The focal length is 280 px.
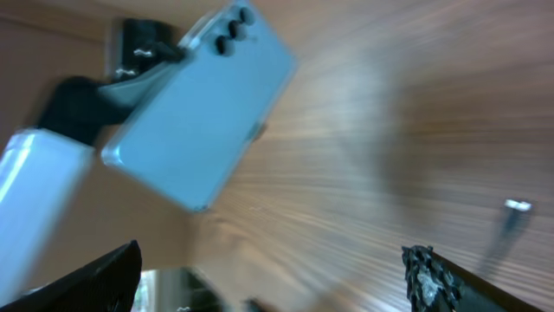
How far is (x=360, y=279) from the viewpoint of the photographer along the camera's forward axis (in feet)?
1.293

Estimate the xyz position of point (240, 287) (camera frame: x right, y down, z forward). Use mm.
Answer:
(-81, 315, 668)

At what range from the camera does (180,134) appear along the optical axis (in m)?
0.180

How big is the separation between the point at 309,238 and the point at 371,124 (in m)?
0.220

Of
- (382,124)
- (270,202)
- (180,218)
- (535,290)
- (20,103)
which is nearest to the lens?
(535,290)

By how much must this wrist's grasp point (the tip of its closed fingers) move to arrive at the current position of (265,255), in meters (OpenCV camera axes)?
(-0.018, 0.174, 0.492)

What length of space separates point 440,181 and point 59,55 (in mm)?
948

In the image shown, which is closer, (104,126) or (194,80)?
(194,80)

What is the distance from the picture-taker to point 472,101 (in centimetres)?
29.1

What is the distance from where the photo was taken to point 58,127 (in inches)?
10.49

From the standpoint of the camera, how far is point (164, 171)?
0.174 m

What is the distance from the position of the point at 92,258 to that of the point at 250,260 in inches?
19.09

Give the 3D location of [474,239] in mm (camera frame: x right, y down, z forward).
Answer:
(205, 86, 284)

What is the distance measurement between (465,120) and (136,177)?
317mm

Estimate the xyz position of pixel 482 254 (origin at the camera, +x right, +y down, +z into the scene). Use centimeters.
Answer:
(20.9, 9.9, 27.8)

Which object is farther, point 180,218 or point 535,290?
point 180,218

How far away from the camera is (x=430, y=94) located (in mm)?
327

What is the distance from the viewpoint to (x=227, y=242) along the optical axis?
73.1 centimetres

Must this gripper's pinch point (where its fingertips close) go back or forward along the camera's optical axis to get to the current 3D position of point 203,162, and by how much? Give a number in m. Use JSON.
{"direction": "forward", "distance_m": 0.095}

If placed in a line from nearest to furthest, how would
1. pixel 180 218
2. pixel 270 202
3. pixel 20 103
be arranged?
pixel 270 202 → pixel 20 103 → pixel 180 218

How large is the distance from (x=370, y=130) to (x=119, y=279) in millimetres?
365

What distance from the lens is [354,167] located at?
0.412m

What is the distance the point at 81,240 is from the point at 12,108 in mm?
380

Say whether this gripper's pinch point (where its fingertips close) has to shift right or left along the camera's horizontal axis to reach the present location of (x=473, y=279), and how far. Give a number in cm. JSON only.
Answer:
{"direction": "right", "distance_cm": 5.0}

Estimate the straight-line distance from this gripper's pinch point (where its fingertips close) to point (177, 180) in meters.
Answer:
0.106

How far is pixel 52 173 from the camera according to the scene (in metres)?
0.268

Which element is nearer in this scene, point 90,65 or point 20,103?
point 20,103
